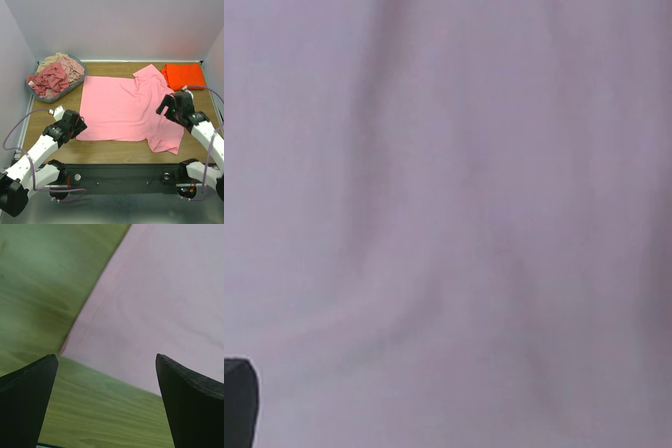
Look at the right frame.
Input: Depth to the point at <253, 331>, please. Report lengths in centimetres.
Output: Approx. 32.1 cm
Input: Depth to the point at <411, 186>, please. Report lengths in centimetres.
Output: Approx. 28.5 cm
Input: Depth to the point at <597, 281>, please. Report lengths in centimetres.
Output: Approx. 26.2 cm
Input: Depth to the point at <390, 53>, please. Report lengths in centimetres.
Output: Approx. 28.3 cm
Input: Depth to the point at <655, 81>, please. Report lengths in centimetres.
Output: Approx. 24.7 cm
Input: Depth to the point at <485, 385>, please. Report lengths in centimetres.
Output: Approx. 28.3 cm
